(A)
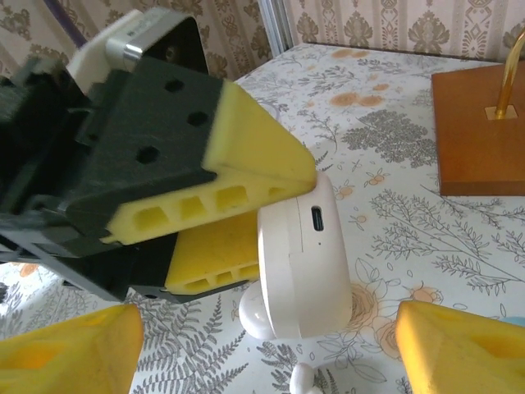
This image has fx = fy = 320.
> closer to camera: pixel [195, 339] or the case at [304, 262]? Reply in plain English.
Measured from the camera, the closer of pixel [195, 339] and the case at [304, 262] is the case at [304, 262].
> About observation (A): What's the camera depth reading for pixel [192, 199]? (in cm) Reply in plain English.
From the lens, pixel [192, 199] is about 9.2 cm away.
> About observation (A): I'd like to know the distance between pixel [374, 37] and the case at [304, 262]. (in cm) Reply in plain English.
The segment joining pixel [374, 37] and the case at [304, 262] has a length of 60.3 cm.
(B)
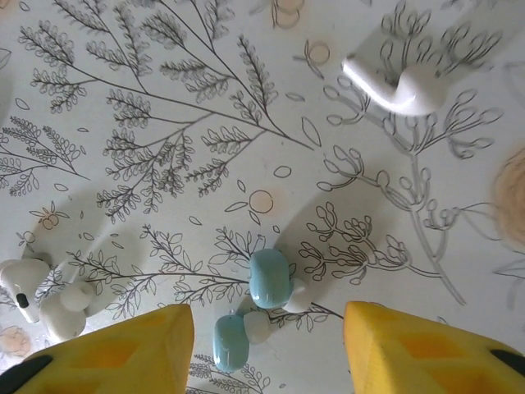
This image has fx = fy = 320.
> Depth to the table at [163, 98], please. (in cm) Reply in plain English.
The scene depth at the table at [163, 98] is 11.9 cm.
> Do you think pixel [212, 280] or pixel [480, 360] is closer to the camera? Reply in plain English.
Of pixel [212, 280] and pixel [480, 360], the camera is closer to pixel [480, 360].
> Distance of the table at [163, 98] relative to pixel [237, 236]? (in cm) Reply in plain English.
Taking depth into account, pixel [237, 236] and the table at [163, 98] are 5.9 cm apart.
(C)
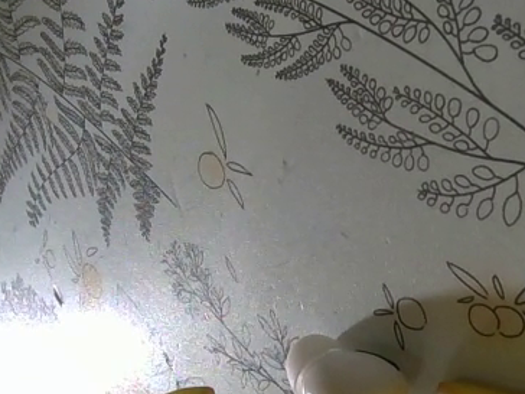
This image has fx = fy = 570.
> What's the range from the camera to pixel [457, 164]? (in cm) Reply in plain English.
The range from the camera to pixel [457, 164] is 8.1 cm.
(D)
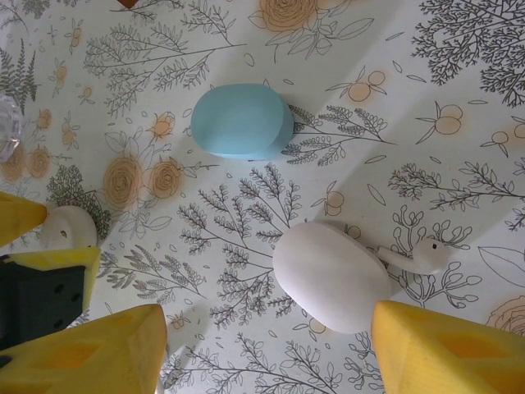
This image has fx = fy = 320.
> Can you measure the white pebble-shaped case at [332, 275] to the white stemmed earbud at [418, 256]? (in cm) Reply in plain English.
The 3D distance between the white pebble-shaped case at [332, 275] and the white stemmed earbud at [418, 256] comes to 4.2 cm.
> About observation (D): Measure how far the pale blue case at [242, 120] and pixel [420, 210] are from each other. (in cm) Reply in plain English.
Going straight from the pale blue case at [242, 120] to pixel [420, 210] covers 10.2 cm.
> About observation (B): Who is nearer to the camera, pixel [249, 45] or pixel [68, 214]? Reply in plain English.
In the depth comparison of pixel [249, 45] and pixel [68, 214], the closer one is pixel [249, 45].
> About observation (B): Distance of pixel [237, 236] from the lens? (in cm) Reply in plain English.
In camera coordinates, pixel [237, 236] has a depth of 12.4 cm.
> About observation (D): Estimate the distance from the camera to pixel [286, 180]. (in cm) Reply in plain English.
The estimated depth of pixel [286, 180] from the camera is 18.8 cm.
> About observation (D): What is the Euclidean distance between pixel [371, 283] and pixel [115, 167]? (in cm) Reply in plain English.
Measured point to point, pixel [371, 283] and pixel [115, 167] are 20.3 cm apart.
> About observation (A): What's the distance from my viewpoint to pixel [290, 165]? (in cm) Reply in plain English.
The distance between the lens and pixel [290, 165] is 9.9 cm.
